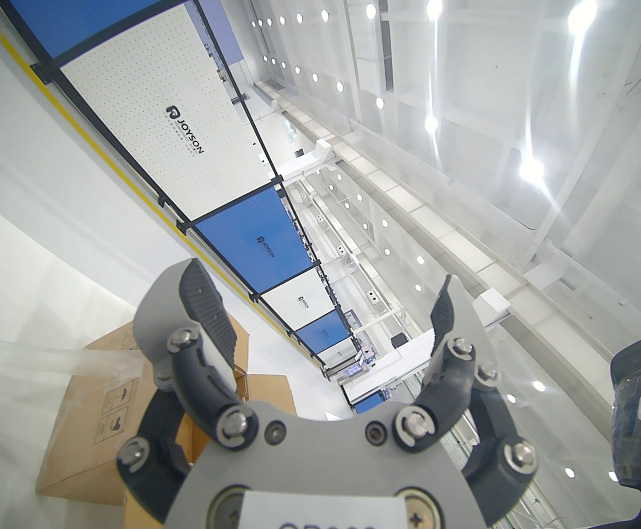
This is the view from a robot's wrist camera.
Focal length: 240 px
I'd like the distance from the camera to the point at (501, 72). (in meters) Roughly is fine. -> 3.3
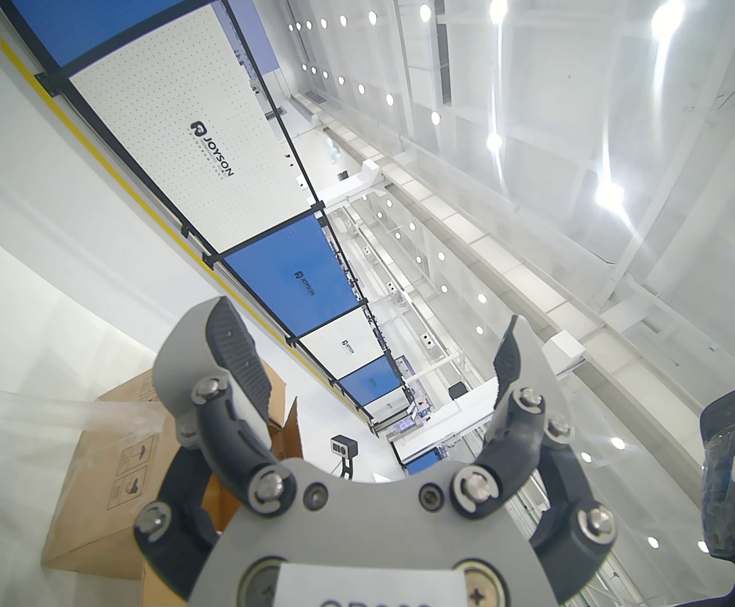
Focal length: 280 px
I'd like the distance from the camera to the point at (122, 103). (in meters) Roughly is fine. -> 1.5
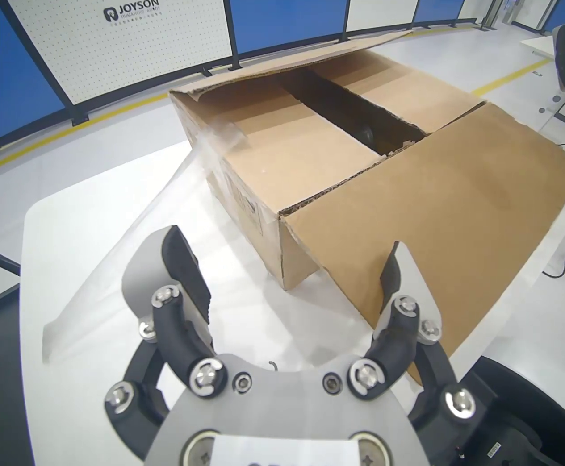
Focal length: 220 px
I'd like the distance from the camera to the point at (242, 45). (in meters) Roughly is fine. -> 2.1
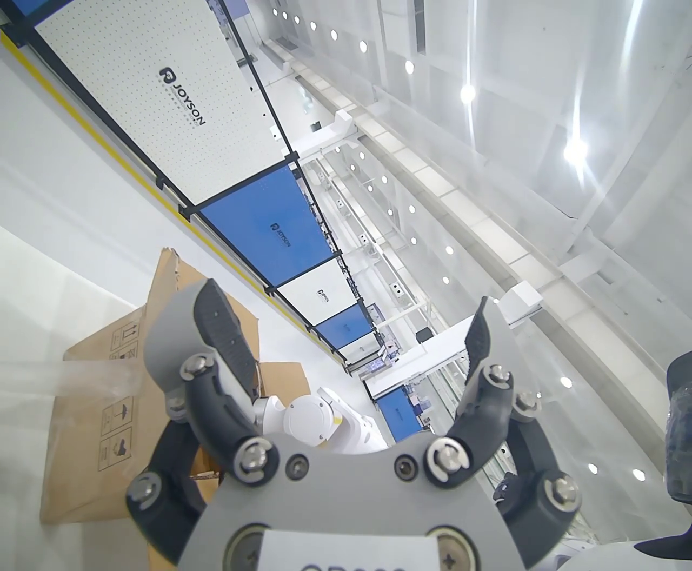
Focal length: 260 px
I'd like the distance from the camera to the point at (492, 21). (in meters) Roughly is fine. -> 3.5
